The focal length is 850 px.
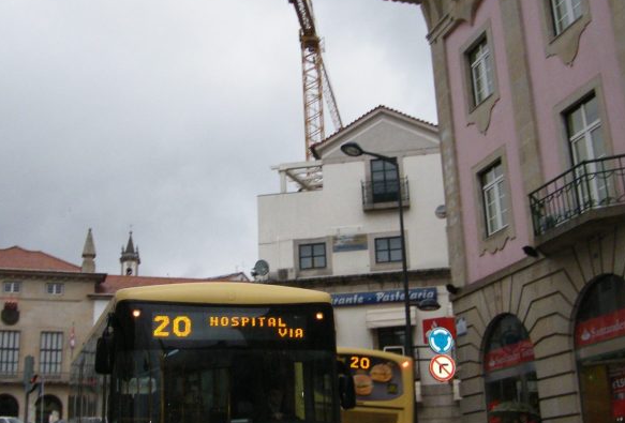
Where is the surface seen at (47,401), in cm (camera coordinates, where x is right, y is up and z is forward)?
(-2388, -1712, 7596)

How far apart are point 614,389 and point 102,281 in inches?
2674

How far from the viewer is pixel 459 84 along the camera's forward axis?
74.7 ft

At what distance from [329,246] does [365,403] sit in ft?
75.7

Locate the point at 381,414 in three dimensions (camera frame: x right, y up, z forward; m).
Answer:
(1.45, -4.33, 18.20)

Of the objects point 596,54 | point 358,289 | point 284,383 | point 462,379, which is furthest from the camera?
point 358,289

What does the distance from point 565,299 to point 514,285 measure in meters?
2.13

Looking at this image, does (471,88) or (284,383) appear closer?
(284,383)

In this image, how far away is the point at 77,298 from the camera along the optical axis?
254 feet

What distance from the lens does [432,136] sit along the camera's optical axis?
43.7m

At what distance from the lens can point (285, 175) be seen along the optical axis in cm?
4644

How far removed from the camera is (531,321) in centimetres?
1863

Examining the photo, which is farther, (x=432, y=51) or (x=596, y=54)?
(x=432, y=51)

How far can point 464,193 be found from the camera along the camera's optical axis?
22172 mm

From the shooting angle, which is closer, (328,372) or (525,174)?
(328,372)

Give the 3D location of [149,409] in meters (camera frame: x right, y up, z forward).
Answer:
(-1.62, -1.97, 8.40)

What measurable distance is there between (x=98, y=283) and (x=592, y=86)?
67517mm

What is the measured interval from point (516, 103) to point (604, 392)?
6.70m

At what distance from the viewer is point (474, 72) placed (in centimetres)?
2235

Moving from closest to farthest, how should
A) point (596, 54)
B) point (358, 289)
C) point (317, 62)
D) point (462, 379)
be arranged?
point (596, 54)
point (462, 379)
point (358, 289)
point (317, 62)

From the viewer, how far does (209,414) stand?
8.45 m

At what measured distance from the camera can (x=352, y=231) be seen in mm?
41310

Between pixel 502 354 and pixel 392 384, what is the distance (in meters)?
3.21
